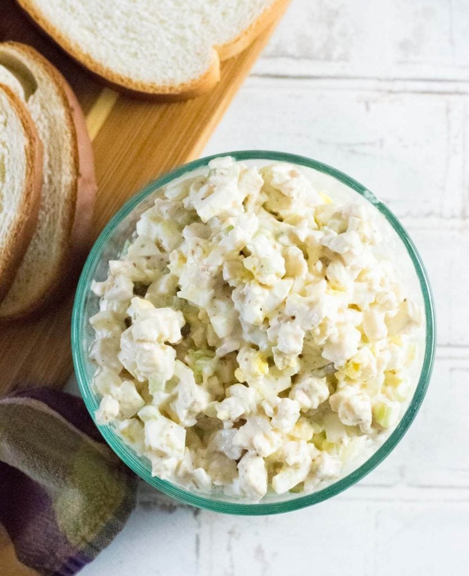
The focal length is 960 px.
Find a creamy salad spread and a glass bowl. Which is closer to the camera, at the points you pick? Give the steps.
Creamy salad spread: pixel (252, 334), depth ~ 40.7 cm
Glass bowl: pixel (115, 248), depth ~ 47.2 cm
Depths: 40.7 < 47.2
Answer: creamy salad spread
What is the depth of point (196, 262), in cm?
40.4
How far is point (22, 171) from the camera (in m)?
0.50
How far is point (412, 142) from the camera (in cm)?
54.5
